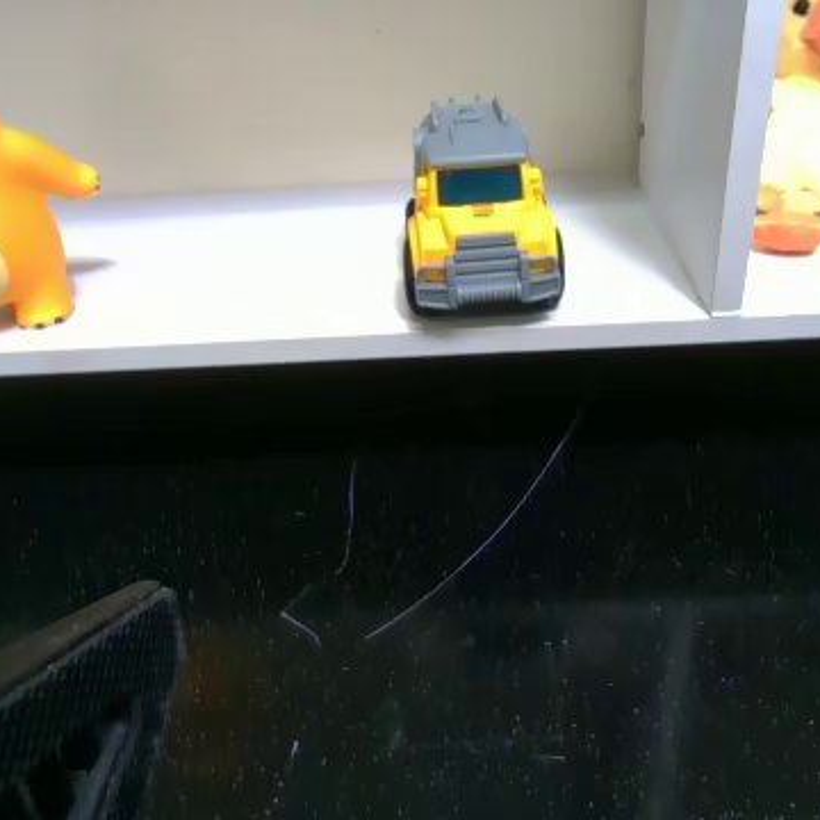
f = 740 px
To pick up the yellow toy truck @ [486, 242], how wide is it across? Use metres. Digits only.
0.053
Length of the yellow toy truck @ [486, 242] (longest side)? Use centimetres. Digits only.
8.3
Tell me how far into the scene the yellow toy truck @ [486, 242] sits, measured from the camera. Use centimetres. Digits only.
27.2
